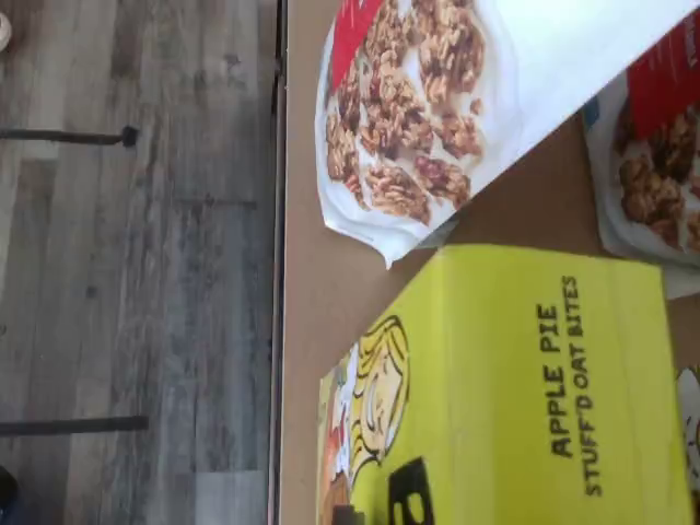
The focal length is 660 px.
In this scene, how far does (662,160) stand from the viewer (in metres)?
0.269

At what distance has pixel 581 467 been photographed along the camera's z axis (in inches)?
4.45

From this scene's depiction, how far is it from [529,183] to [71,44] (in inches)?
42.49

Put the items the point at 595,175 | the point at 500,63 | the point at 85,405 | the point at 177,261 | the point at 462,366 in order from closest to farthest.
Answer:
the point at 462,366 < the point at 500,63 < the point at 595,175 < the point at 85,405 < the point at 177,261

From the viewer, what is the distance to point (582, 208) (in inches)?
12.51

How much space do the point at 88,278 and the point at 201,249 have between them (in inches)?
6.82

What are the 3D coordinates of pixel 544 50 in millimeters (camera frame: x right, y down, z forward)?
(44, -53, 159)

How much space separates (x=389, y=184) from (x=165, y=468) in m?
0.805

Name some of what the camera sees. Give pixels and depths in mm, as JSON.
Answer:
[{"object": "green box", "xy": [525, 383], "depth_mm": 117}]

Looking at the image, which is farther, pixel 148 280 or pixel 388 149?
pixel 148 280

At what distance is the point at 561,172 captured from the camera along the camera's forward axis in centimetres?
32.3

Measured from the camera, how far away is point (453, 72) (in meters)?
0.190

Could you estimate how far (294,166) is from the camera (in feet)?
1.004

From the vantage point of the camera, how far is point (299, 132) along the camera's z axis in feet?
1.023

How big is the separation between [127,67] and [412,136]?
1074 millimetres

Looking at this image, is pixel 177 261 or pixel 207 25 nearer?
pixel 177 261

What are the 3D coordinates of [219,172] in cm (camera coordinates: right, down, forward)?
(-23.4, -17.1, 110.3)

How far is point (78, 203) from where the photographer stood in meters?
1.051
